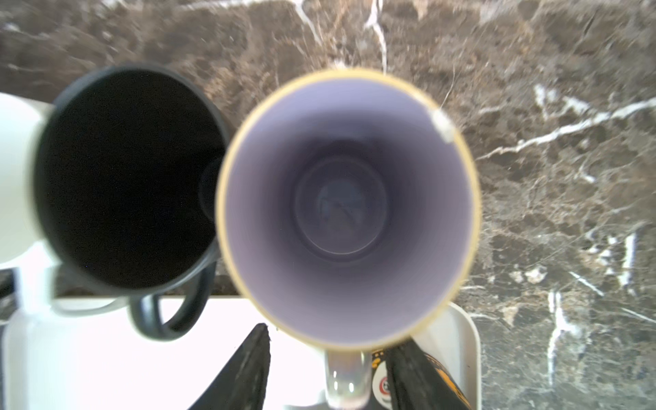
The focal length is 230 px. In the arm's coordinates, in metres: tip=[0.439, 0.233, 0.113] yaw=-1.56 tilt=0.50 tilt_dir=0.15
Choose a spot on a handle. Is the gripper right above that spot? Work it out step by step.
Handle: at (347, 365)
Spot straight below the gripper: (334, 272)
Error right in the picture: about 0.009 m
Error up in the picture: about -0.010 m
Picture right, in the arm's axes = (cos(yaw), sin(yaw)) = (cos(-1.56), sin(-1.56)) = (0.011, -1.000)
Picture up, in the arm's axes = (-sin(yaw), cos(yaw)) = (1.000, 0.011)
Move = error right * picture right + error up * picture up = 0.009 * (0.011, -1.000) + (-0.010) * (1.000, 0.011) = (-0.010, -0.009) m
Target = tip + move = (0.439, 0.233) + (-0.010, -0.009) = (0.429, 0.224) m
Distance to move = sqrt((-0.010)^2 + (-0.009)^2) = 0.013 m
Lined up (within 0.02 m)? 0.013 < 0.02, so yes
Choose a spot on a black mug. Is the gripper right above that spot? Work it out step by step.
Black mug: at (131, 147)
Spot straight below the gripper: (334, 272)
Error right in the picture: about -0.105 m
Error up in the picture: about 0.079 m
Picture right, in the arm's axes = (cos(yaw), sin(yaw)) = (cos(-1.56), sin(-1.56)) = (0.011, -1.000)
Picture up, in the arm's axes = (-sin(yaw), cos(yaw)) = (1.000, 0.011)
Move = error right * picture right + error up * picture up = -0.105 * (0.011, -1.000) + 0.079 * (1.000, 0.011) = (0.078, 0.106) m
Target = tip + move = (0.439, 0.233) + (0.078, 0.106) = (0.517, 0.339) m
Distance to move = sqrt(0.078^2 + 0.106^2) = 0.132 m
Lined up (within 0.02 m)? 0.132 >= 0.02, so no
